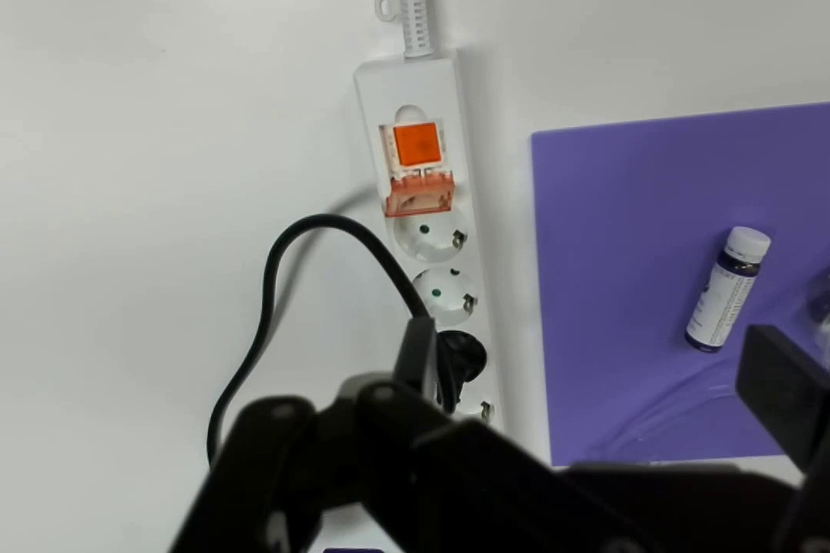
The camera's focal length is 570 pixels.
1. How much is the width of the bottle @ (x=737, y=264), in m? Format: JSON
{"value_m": 0.024}
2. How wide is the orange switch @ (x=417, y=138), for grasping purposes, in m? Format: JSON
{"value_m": 0.022}
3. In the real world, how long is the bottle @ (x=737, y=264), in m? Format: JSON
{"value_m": 0.083}
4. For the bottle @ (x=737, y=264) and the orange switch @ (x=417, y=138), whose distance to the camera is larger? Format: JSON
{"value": "bottle"}
